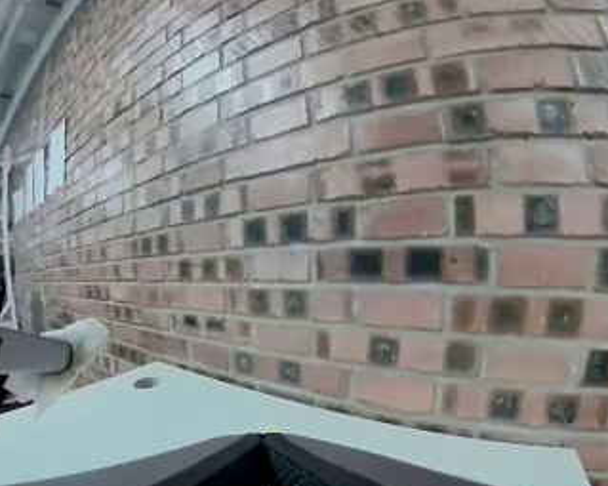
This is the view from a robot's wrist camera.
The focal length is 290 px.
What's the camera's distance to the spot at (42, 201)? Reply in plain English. Its depth is about 106.5cm.
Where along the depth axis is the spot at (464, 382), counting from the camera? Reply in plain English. The depth is 32.5cm.
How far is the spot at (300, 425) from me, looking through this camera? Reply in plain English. About 35.1cm.
